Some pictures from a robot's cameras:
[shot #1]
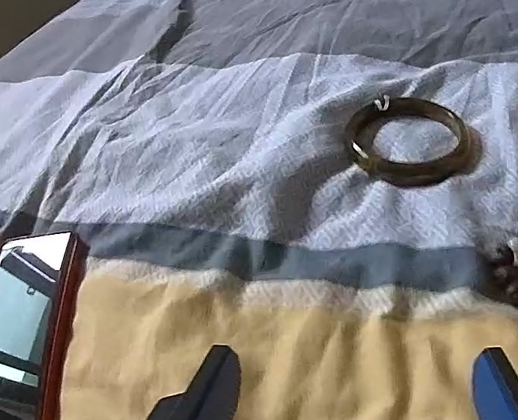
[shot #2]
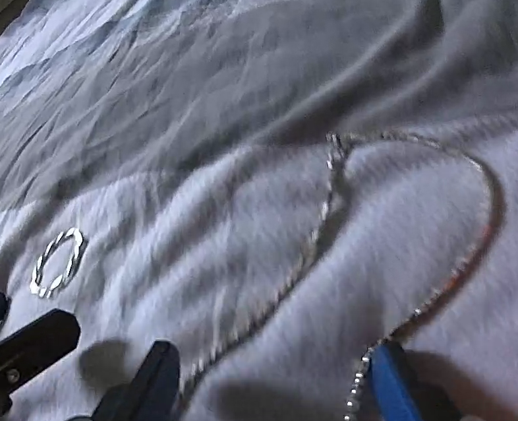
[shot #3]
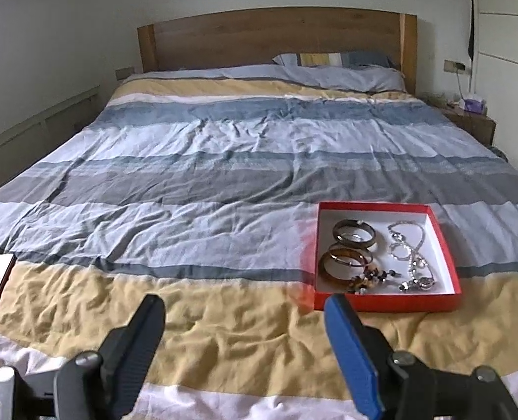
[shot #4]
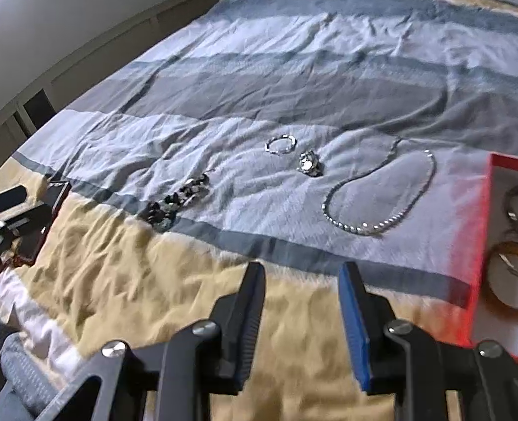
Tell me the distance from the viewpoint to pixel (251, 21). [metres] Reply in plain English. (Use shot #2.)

The distance between the camera and pixel (251, 21) comes out to 0.261 m.

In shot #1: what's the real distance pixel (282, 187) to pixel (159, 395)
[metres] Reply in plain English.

distance from pixel (282, 187) to pixel (159, 395) is roughly 0.128 m

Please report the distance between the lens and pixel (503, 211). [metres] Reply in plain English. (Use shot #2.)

In camera coordinates, pixel (503, 211) has a depth of 0.119 m.

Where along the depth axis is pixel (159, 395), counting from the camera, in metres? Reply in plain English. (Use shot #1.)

The distance between the lens and pixel (159, 395) is 0.191 m.

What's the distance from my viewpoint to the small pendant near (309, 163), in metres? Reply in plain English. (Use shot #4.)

The small pendant near (309, 163) sits 0.348 m from the camera.

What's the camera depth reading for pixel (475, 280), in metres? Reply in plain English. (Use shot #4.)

Measured from the camera, pixel (475, 280) is 0.182 m away.

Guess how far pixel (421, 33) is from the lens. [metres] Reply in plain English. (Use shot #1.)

The camera sees pixel (421, 33) at a depth of 0.353 m.

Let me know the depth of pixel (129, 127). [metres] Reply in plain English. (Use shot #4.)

From the lens, pixel (129, 127) is about 0.532 m away.

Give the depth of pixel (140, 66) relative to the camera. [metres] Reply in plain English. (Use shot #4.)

Measured from the camera, pixel (140, 66) is 0.792 m away.

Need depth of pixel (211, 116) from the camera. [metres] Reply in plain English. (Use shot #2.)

The depth of pixel (211, 116) is 0.205 m.

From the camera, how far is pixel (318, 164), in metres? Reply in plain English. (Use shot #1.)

From where the picture was taken, pixel (318, 164) is about 0.263 m away.

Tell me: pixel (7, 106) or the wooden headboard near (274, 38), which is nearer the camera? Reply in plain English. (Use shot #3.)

Of the wooden headboard near (274, 38) and pixel (7, 106), the one nearer the lens is pixel (7, 106).

